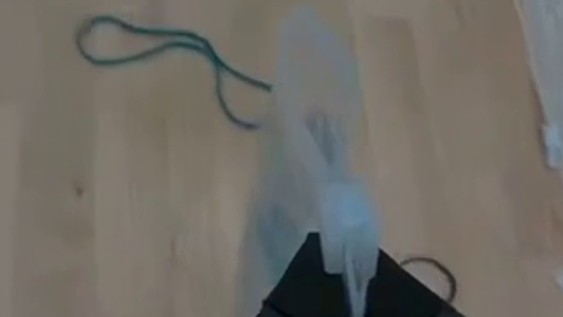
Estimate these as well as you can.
point 393,70 distance from viewpoint (cm): 38.9
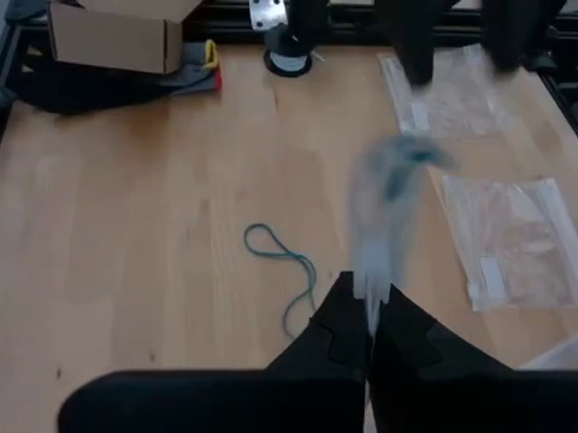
point 43,277 distance from viewpoint (cm): 37.2
